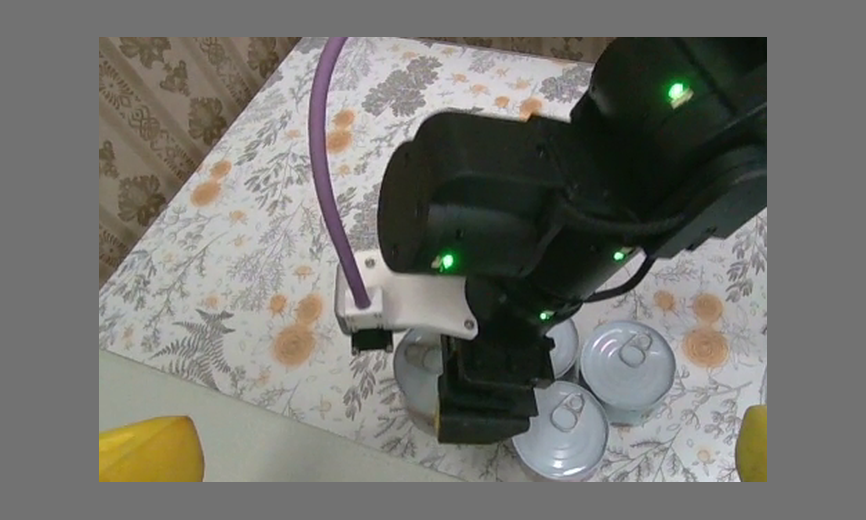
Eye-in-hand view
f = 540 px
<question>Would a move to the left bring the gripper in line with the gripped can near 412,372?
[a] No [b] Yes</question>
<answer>[b]</answer>
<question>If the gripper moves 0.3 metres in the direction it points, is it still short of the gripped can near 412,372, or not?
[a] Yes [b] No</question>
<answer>[b]</answer>
